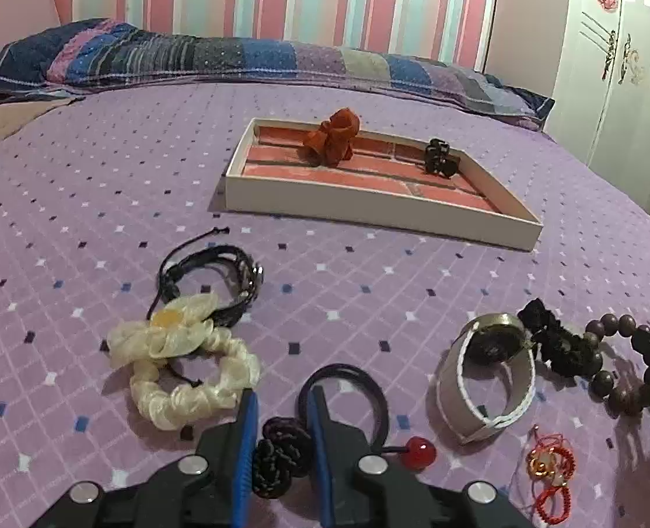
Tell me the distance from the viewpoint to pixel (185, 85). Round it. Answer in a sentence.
Relative to the camera, pixel (185, 85) sits at a depth of 37 inches.
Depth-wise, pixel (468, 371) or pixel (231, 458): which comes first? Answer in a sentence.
Measured from the camera, the closer of pixel (468, 371) and pixel (231, 458) is pixel (231, 458).
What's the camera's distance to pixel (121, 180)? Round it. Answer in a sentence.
In camera coordinates, pixel (121, 180) has a depth of 14 inches.
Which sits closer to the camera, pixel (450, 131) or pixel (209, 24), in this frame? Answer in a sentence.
The nearer to the camera, of pixel (450, 131) and pixel (209, 24), is pixel (450, 131).
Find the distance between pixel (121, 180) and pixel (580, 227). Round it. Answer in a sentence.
distance from pixel (121, 180) to pixel (580, 227) is roughly 26 inches
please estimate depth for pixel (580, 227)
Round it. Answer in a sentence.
Measured from the camera, pixel (580, 227) is 19 inches away.
